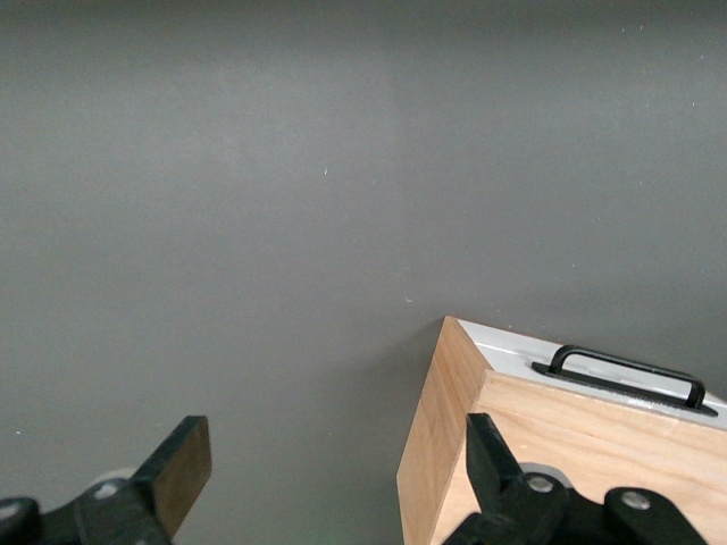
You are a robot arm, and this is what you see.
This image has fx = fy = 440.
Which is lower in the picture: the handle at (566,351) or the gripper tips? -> the gripper tips
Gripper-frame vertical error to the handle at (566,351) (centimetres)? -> down 4.1 centimetres
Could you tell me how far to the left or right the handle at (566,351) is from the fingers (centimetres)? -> right 21.8 centimetres
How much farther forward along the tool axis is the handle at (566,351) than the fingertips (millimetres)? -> about 291 millimetres
